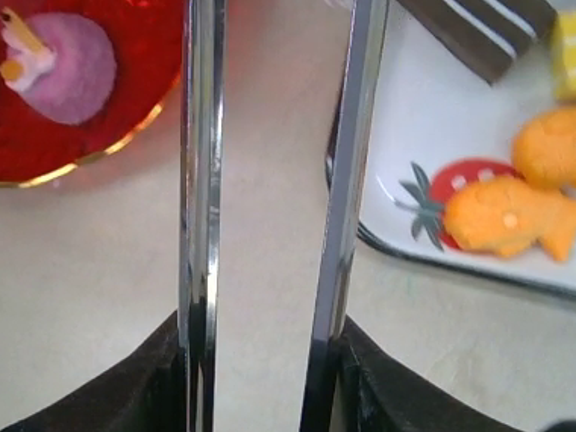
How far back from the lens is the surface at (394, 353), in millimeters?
roughly 295 millimeters
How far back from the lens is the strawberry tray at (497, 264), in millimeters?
roughly 266 millimeters
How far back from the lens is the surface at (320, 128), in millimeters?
roughly 300 millimeters
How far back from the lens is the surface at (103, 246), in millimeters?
roughly 328 millimeters
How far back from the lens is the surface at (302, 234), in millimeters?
roughly 303 millimeters
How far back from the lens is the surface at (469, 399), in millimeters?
roughly 287 millimeters
